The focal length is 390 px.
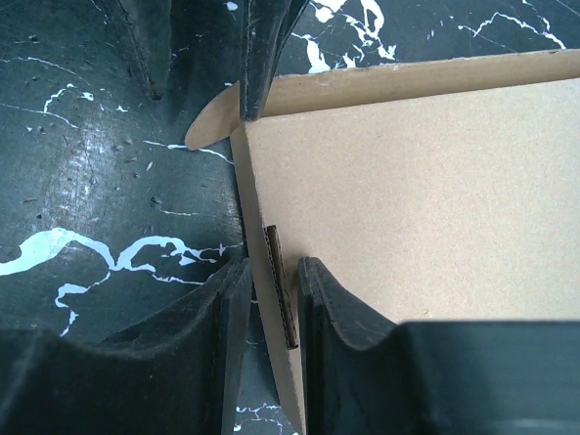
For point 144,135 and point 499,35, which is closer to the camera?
point 144,135

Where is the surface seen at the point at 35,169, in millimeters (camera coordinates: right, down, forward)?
(-101, -19, 152)

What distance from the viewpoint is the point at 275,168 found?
0.146 meters

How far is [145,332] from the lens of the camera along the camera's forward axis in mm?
77

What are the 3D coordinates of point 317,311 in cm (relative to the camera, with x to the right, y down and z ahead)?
(0.7, 2.3, 9.4)

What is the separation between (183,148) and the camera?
16.7 centimetres

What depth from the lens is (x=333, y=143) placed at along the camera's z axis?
5.94 inches

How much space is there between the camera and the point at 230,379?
11.1cm

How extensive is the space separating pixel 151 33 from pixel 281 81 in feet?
0.189

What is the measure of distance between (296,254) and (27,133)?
0.382 ft

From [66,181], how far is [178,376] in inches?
4.94

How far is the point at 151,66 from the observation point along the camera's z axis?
128 mm

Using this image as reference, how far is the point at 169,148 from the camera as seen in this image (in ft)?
0.544

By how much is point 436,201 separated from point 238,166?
3.36 inches

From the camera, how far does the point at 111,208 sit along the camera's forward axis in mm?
160

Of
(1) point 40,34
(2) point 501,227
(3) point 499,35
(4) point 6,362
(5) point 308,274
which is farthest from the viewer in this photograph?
(3) point 499,35

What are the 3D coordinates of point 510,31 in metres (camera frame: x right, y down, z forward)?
(0.121, -0.102, 0.211)

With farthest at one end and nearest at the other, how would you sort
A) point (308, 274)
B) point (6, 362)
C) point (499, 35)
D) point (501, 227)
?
point (499, 35) > point (501, 227) > point (308, 274) > point (6, 362)

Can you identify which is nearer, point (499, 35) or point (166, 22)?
point (166, 22)

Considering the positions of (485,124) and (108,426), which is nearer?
(108,426)

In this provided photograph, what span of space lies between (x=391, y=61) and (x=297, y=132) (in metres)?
0.079

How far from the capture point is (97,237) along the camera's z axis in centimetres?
15.9

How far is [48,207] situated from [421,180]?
0.153 metres
